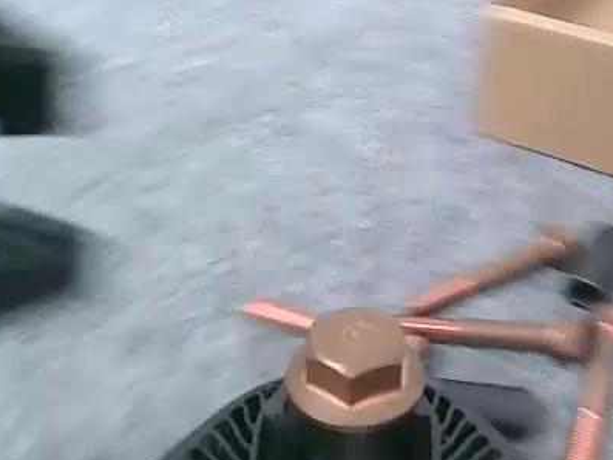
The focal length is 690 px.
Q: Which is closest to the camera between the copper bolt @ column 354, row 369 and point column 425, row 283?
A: The copper bolt @ column 354, row 369
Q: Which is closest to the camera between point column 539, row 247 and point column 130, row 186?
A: Point column 539, row 247
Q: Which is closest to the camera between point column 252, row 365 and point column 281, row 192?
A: Point column 252, row 365
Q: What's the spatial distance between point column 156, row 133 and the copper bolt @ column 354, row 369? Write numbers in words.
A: Twenty-eight centimetres
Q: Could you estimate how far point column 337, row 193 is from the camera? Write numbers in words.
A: Thirty-three centimetres
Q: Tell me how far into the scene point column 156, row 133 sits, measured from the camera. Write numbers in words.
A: Thirty-seven centimetres
